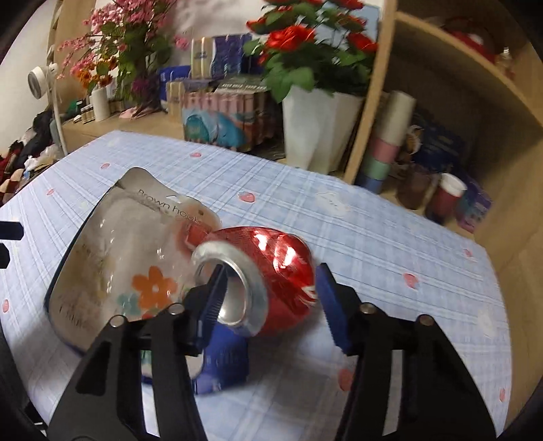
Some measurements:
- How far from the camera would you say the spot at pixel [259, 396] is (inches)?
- 4.8 in
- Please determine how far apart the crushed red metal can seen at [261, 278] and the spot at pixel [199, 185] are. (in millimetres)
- 256 mm
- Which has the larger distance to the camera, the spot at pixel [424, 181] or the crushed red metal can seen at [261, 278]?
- the spot at pixel [424, 181]
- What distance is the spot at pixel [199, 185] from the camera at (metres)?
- 0.327 m
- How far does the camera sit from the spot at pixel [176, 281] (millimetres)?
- 127 mm
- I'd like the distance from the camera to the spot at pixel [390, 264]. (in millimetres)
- 248 mm
